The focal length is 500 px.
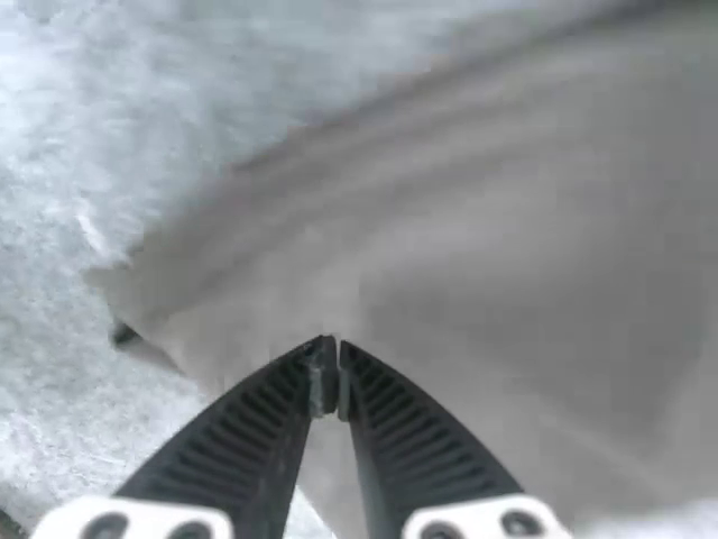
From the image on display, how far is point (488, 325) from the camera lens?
16.2cm

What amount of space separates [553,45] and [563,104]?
1.4 centimetres

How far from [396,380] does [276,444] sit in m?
0.031

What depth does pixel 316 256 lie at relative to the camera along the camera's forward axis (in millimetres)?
153

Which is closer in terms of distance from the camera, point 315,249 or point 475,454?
point 475,454

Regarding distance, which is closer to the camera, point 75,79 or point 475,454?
point 475,454

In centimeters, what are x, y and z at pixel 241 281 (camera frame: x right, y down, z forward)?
(-4.0, 0.3, 15.6)

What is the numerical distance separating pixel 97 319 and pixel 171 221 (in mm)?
51

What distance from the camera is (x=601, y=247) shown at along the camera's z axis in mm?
143

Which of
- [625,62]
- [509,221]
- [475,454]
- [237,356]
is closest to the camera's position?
[475,454]

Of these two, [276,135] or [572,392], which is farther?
[572,392]

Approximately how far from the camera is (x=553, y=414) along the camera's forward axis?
179mm

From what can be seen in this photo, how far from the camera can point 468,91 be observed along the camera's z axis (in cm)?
12.2

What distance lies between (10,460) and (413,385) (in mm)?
199

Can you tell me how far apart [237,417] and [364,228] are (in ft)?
0.220

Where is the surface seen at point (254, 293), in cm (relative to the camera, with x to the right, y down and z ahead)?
(-3.6, 0.7, 15.7)

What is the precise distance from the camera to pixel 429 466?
0.291 ft

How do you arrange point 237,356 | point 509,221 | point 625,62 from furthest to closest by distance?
point 237,356, point 509,221, point 625,62

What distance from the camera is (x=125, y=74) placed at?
0.409 feet

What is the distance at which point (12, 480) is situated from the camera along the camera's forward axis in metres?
0.220

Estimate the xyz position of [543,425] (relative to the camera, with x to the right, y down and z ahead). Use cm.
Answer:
(6.2, 5.5, 18.0)

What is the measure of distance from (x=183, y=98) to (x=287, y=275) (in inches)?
2.26

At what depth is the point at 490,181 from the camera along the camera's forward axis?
5.30 inches
